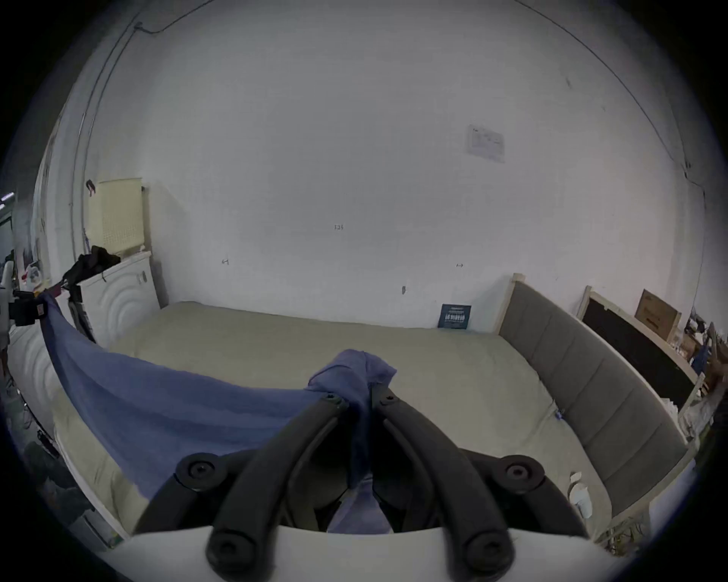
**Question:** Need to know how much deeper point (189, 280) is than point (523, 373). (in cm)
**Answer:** Approximately 40.3 cm.

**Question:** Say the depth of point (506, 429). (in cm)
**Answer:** I'd say 48.8 cm.

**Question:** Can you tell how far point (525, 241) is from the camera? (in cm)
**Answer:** Its depth is about 96.9 cm.

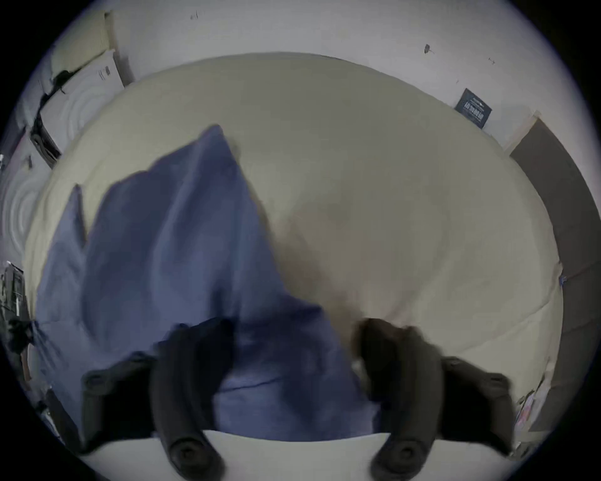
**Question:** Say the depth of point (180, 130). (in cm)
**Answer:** I'd say 21.8 cm.

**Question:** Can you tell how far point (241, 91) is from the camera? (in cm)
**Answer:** Its depth is about 26.0 cm.

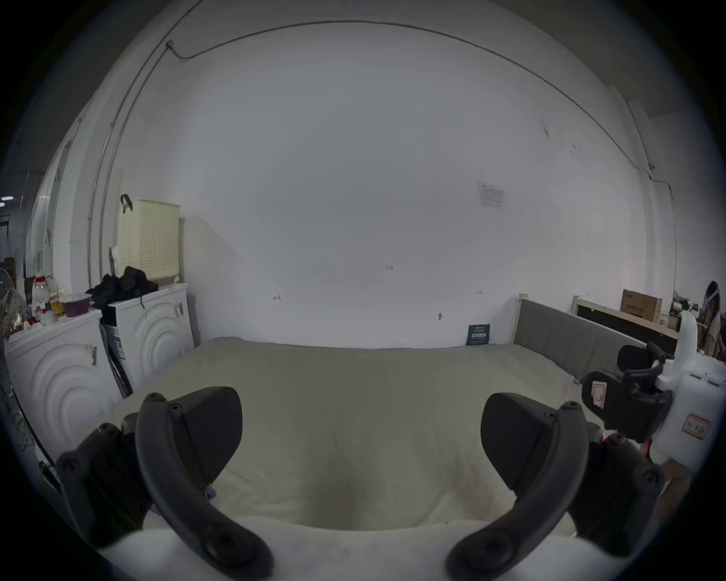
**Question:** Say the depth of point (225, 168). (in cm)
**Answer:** I'd say 103.7 cm.

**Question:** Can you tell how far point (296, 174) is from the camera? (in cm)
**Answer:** Its depth is about 108.6 cm.

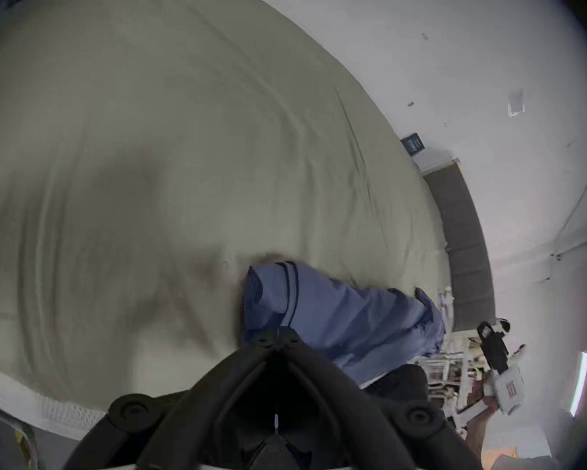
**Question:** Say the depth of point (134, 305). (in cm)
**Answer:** I'd say 10.7 cm.

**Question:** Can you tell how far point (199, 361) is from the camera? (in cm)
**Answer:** Its depth is about 12.7 cm.

